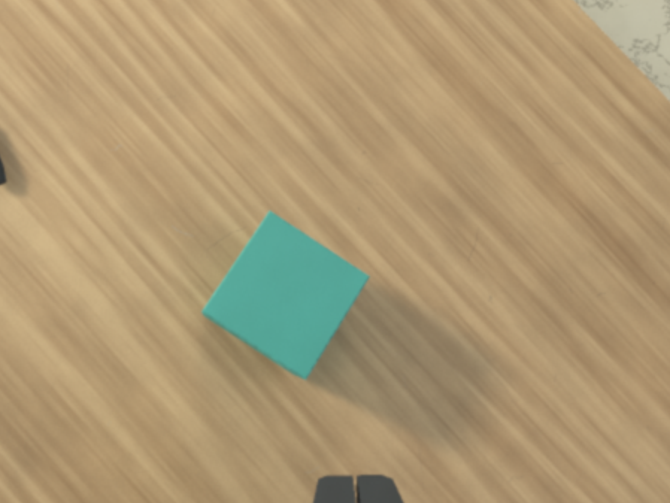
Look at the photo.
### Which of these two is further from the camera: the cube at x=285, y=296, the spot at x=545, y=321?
spot at x=545, y=321

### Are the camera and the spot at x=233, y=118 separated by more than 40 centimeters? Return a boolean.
False

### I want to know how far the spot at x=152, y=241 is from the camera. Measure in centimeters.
25.8

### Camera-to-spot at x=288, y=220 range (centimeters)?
26.9

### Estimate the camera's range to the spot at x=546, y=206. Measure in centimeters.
29.1

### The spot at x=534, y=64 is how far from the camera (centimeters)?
30.0

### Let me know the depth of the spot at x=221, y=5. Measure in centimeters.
27.7

